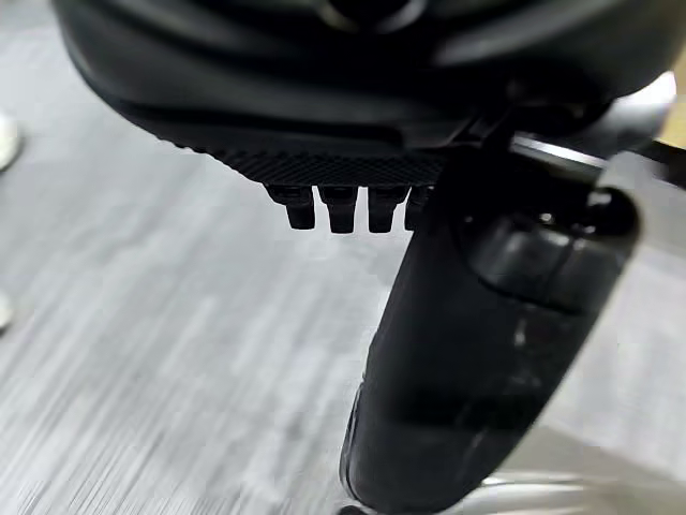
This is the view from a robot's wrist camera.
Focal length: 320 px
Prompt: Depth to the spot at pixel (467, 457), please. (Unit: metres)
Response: Looks like 0.071 metres.

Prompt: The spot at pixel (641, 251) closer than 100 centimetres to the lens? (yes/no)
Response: Yes.

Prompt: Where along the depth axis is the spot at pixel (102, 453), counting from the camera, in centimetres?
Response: About 58.4 centimetres.

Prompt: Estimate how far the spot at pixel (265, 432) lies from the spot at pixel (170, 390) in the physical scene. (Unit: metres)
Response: Looks like 0.199 metres.

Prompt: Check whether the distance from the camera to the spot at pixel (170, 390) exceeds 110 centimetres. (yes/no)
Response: No.

